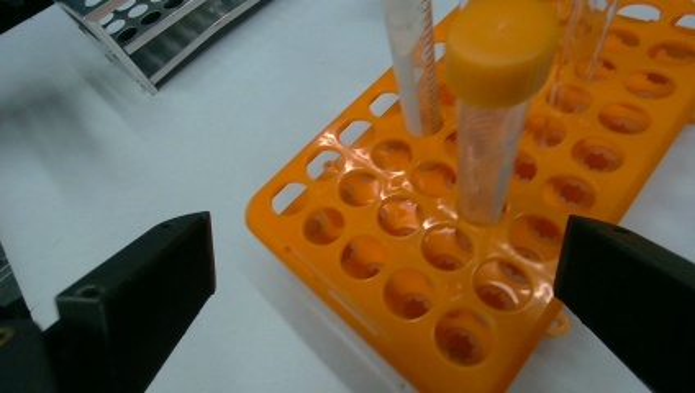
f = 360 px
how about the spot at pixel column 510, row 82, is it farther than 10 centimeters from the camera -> No.
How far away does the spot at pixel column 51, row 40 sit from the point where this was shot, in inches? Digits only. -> 16.0
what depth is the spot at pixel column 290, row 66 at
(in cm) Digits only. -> 28.7
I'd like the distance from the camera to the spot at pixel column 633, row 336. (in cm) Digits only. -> 7.0
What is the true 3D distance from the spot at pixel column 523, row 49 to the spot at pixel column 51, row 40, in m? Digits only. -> 0.527
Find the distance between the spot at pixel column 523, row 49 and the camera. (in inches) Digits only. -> 2.6
